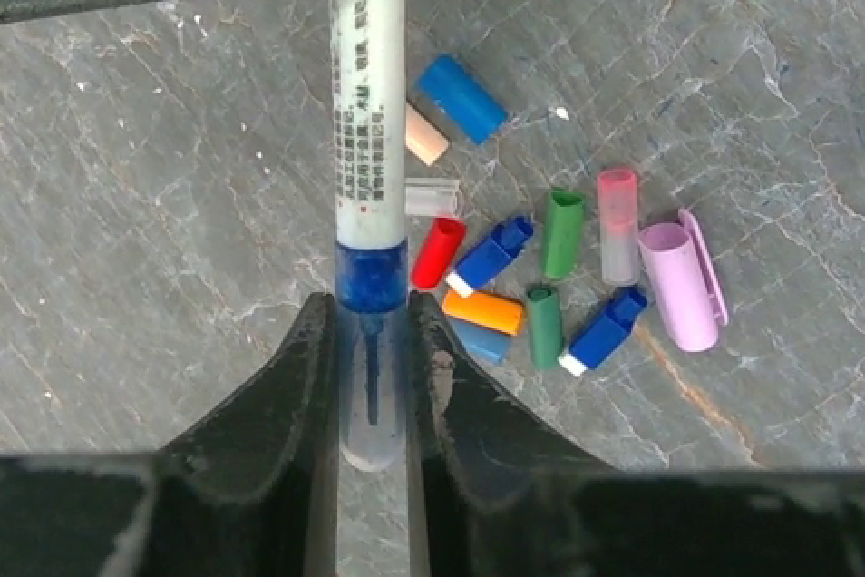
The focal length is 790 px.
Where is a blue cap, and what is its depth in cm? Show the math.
Pixel: (450, 88)
Edge pixels: (430, 66), (494, 130)
Apparent size = √((494 - 430)² + (130 - 66)²) = 91 px
Actual size ≈ 3.1 cm
Distance = focal length · actual size / apparent size = 790 · 3.1 / 91 = 26.9 cm
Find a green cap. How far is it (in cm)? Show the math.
Pixel: (563, 220)
Edge pixels: (554, 277), (569, 191)
Apparent size = √((569 - 554)² + (277 - 191)²) = 87 px
Actual size ≈ 3.2 cm
Distance = focal length · actual size / apparent size = 790 · 3.2 / 87 = 29.1 cm
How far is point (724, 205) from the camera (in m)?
0.252
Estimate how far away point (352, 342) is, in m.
0.129
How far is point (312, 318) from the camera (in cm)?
12.6
